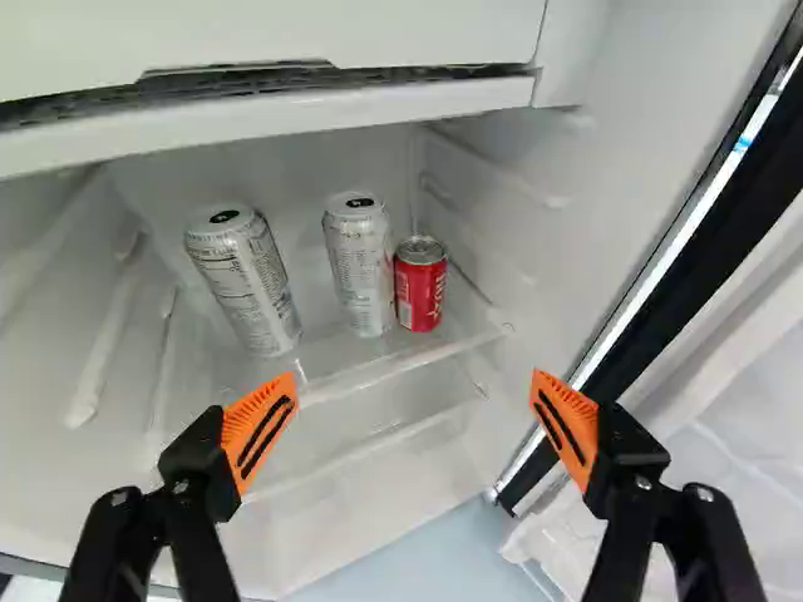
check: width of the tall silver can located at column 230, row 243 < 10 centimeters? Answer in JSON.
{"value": true}
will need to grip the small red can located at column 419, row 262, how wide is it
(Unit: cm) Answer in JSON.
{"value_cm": 5.3}
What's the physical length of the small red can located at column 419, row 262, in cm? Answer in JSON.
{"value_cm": 10.7}
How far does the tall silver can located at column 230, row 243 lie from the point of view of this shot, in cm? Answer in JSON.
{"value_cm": 23.8}
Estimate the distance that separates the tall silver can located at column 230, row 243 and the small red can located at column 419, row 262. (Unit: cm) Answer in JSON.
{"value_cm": 16.5}
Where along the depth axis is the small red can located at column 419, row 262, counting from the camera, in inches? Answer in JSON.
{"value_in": 11.8}
